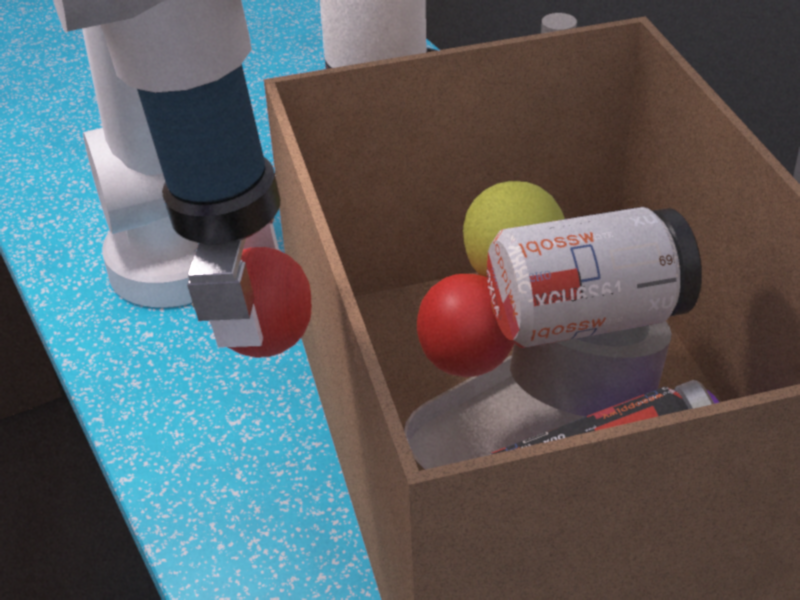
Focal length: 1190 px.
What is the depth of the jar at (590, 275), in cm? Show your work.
Physical size ~ 13.4 cm
Endpoints: (489, 292), (700, 257)
Size in pixels = sqrt((700 - 489)**2 + (292 - 257)**2) = 214 px
Distance from the camera = focal length * physical size / size in pixels = 1190 * 13.4 / 214 = 74.5 cm
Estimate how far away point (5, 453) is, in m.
2.129
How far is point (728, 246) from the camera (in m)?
0.843
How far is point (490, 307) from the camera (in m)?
0.779
